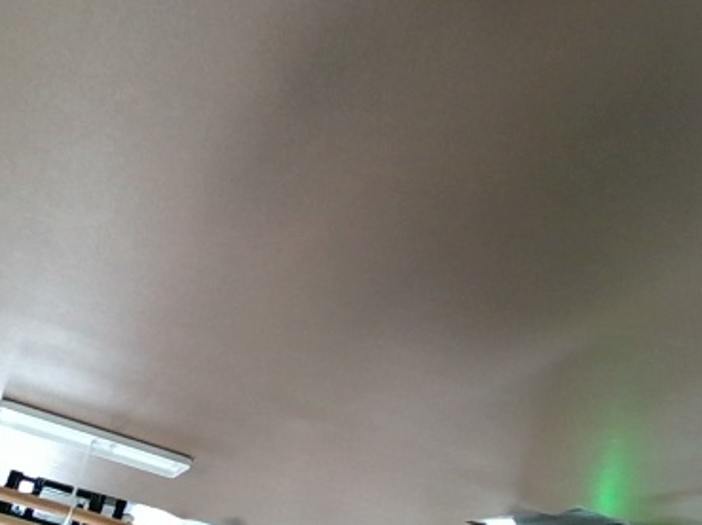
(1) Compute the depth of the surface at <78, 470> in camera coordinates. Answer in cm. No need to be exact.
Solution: Estimated at 111 centimetres.
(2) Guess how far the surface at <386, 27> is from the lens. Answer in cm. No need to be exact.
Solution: 26 centimetres.
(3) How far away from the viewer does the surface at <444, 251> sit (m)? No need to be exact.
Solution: It's roughly 0.38 metres from the lens.
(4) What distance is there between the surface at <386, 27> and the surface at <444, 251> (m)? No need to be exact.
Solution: 0.14 metres
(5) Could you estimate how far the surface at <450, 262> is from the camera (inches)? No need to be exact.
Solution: That's 15 inches.
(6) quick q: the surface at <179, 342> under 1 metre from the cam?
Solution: Yes.
